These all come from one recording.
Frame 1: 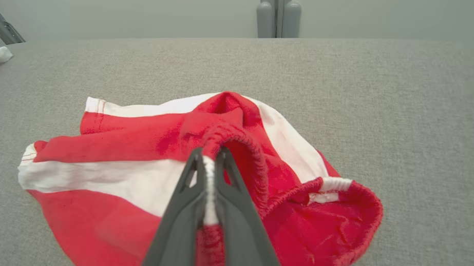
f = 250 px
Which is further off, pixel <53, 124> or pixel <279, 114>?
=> pixel <53, 124>
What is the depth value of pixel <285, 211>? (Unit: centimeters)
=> 18.2 centimeters
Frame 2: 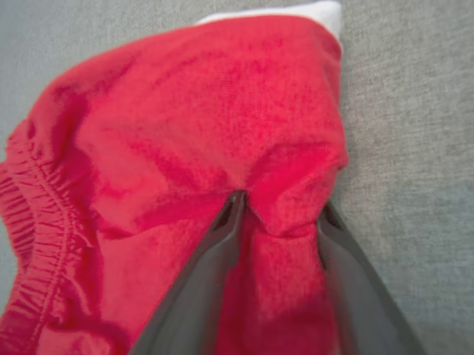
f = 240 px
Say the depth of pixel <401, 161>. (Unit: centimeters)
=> 7.8 centimeters
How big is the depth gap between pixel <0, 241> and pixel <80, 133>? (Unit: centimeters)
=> 13.4 centimeters
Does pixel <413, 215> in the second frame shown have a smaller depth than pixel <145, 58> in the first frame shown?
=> yes
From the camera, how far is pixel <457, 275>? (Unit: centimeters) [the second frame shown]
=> 7.0 centimeters
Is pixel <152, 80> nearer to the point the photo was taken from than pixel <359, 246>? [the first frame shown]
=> no
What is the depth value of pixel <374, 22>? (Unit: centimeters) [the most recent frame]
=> 8.4 centimeters
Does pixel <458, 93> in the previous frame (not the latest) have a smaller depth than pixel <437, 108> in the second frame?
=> no
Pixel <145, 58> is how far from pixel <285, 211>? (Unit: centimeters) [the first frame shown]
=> 29.1 centimeters
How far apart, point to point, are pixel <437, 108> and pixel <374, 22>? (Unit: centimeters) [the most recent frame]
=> 4.0 centimeters
